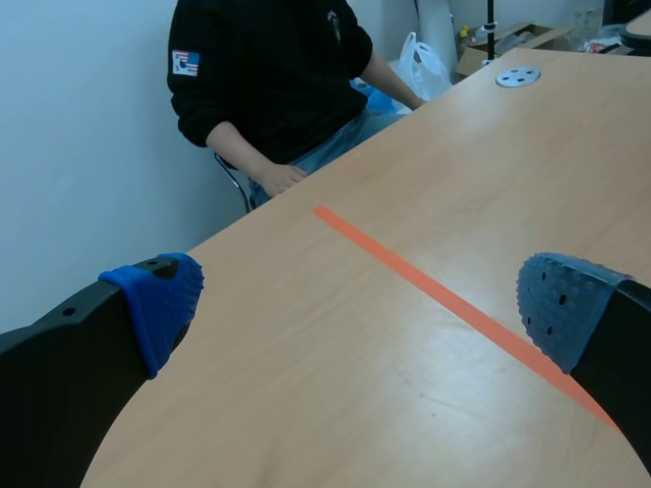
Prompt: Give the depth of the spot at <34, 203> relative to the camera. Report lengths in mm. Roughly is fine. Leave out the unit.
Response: 805

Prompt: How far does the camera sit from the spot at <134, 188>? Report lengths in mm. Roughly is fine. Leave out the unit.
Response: 944

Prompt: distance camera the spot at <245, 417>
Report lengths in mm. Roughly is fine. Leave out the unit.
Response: 393

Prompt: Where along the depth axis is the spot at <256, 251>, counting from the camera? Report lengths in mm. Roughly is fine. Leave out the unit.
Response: 584

